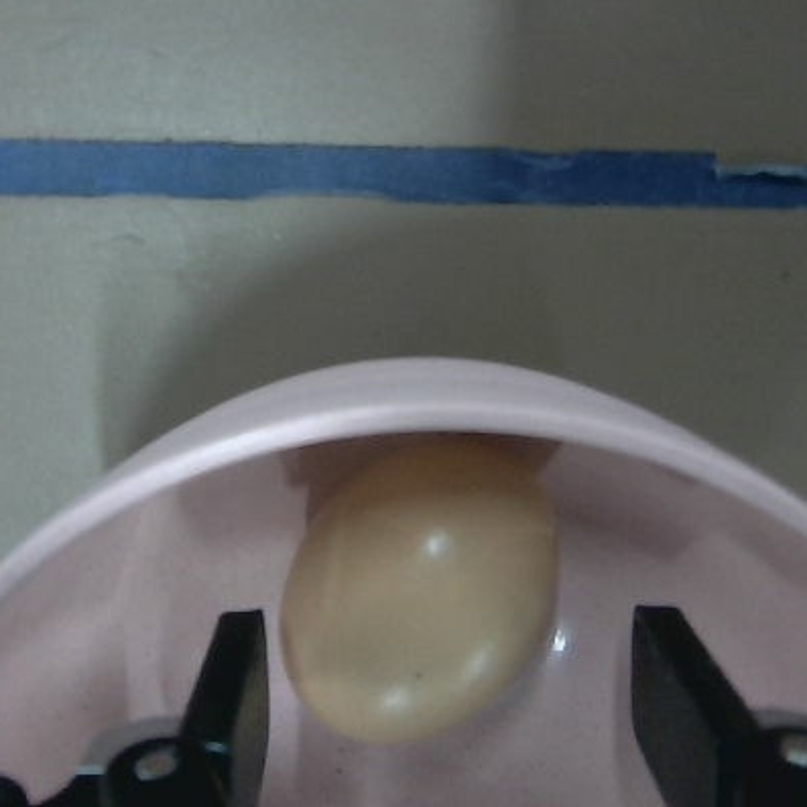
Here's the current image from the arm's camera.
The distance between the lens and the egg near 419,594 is 0.151 m.
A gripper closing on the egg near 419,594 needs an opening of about 0.046 m.
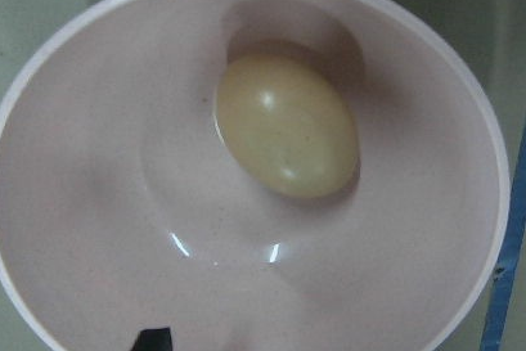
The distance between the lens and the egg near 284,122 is 0.194 m.
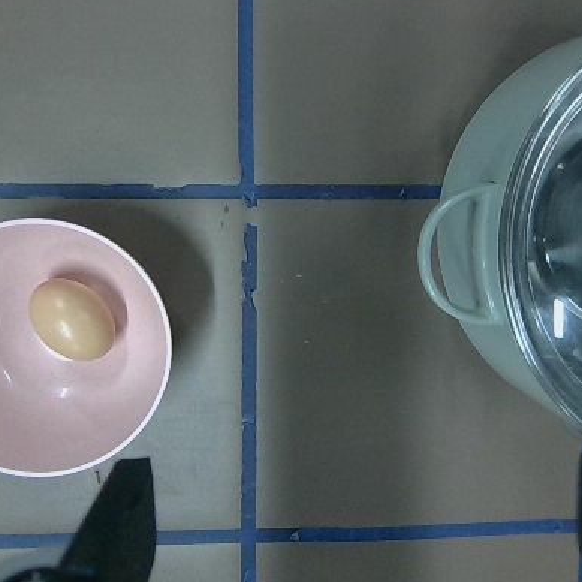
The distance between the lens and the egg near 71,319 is 0.423 m.
